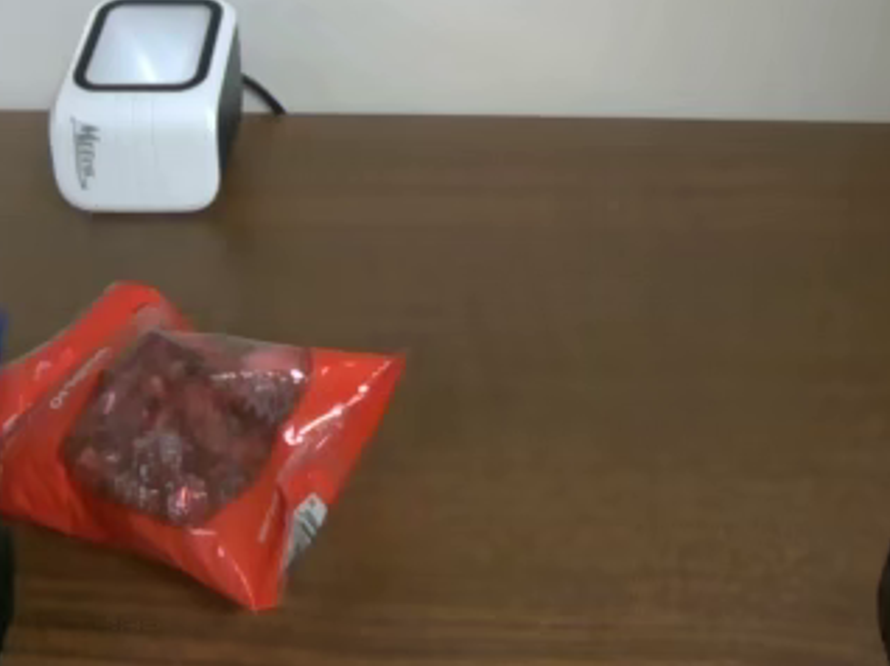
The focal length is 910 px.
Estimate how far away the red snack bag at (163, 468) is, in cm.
29.4
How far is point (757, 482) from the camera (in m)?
0.332
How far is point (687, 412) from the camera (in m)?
0.364
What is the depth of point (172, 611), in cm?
28.2
